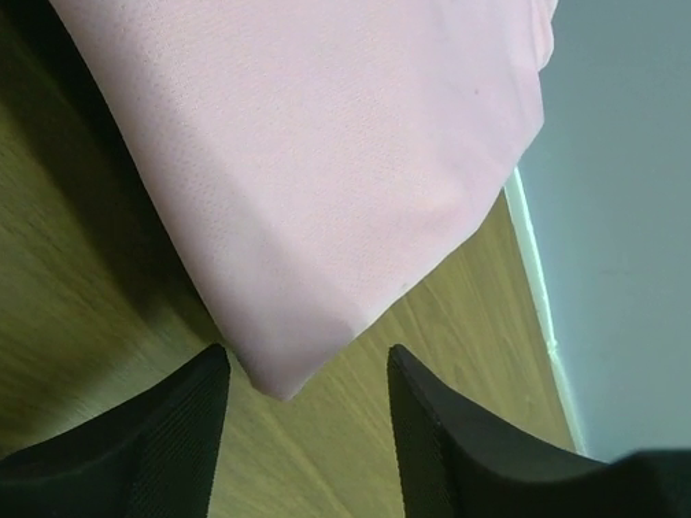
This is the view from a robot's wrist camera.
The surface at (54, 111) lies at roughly 134mm from the camera.
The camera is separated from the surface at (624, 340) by 510mm.
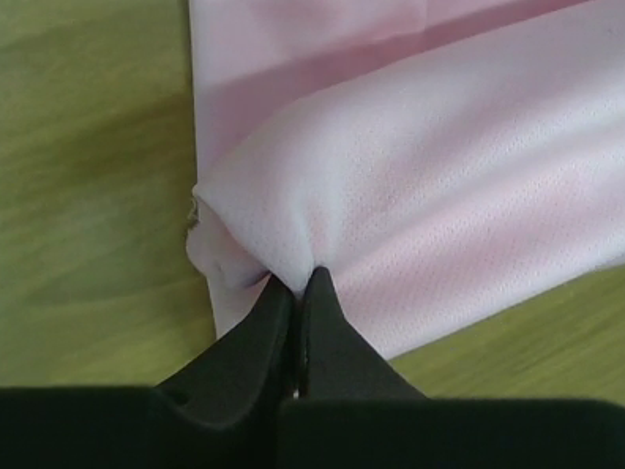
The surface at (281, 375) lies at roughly 84mm from the camera.
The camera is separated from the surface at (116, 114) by 198mm.
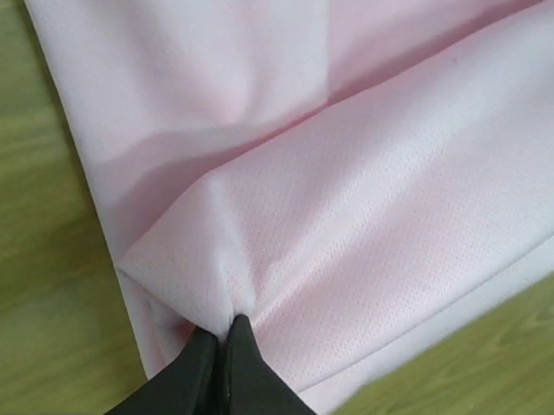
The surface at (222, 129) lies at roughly 178mm from the camera.
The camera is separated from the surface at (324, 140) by 179mm.
